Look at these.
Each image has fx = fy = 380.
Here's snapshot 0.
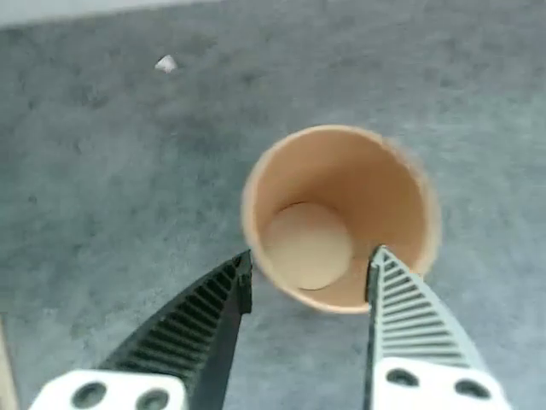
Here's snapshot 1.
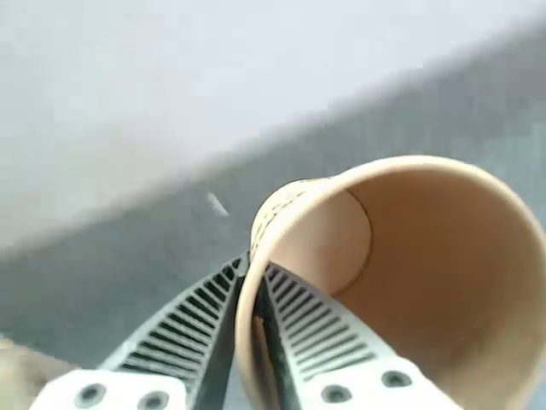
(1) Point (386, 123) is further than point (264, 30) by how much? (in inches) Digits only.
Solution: 4.3
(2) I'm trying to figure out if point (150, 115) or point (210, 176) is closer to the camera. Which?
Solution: point (150, 115)
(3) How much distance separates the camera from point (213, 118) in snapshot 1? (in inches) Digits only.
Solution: 15.1
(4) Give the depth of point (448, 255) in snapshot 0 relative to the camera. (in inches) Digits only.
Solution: 9.1
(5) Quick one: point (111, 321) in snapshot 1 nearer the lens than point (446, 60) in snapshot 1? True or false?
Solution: True
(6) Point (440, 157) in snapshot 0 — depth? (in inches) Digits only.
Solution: 9.8
